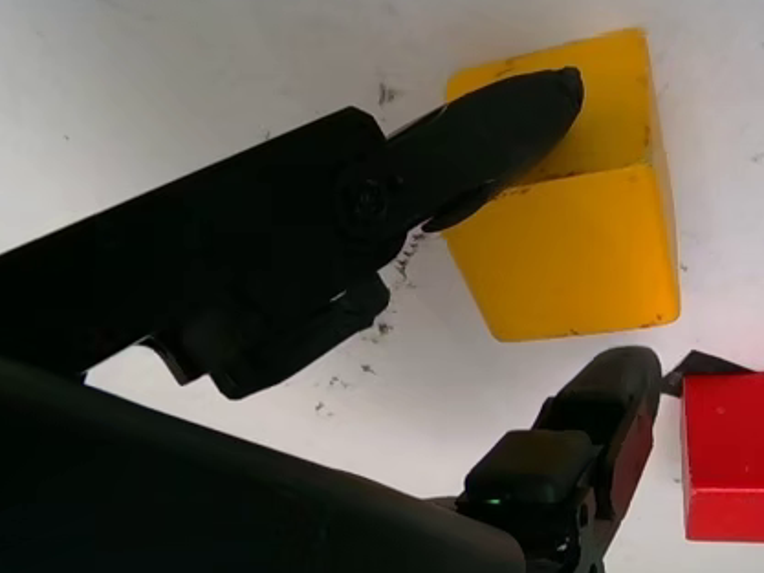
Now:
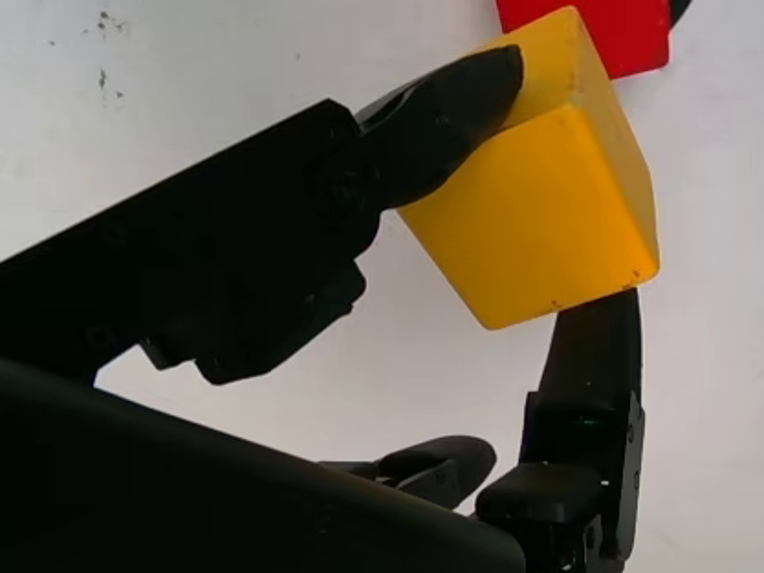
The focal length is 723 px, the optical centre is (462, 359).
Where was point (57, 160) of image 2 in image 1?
[261, 441]
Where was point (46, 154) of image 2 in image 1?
[253, 437]
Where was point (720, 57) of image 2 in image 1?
out of view
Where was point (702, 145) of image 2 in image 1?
out of view
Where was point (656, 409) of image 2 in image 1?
out of view
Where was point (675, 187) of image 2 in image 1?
out of view
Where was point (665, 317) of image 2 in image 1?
out of view
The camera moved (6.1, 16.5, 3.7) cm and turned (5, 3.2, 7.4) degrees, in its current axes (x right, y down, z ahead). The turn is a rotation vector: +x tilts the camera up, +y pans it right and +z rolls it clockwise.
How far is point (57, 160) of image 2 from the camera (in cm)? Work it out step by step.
Match in image 1: (261, 441)
Lens distortion: small
With the camera's turn undone = (261, 441) rotated by (-5, -3.2, -7.4) degrees = (230, 536)
Shift in y = 536 - 160 = 376 px
Pixels from centre = 536 - 359 = 177 px
Depth = (focal length × move down - pixels from centre × move ahead) / shift = (723 × 16.5 - 177 × 3.7) / 376 = (11929.5 - 654.9) / 376 = 11274.6 / 376 = 30.0 cm
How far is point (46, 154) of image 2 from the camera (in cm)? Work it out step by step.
Match in image 1: (253, 437)
Lens distortion: small
With the camera's turn undone = (253, 437) rotated by (-5, -3.2, -7.4) degrees = (221, 533)
Shift in y = 533 - 154 = 379 px
Pixels from centre = 533 - 359 = 174 px
Depth = (focal length × move down - pixels from centre × move ahead) / shift = (723 × 16.5 - 174 × 3.7) / 379 = (11929.5 - 643.8) / 379 = 11285.7 / 379 = 29.8 cm
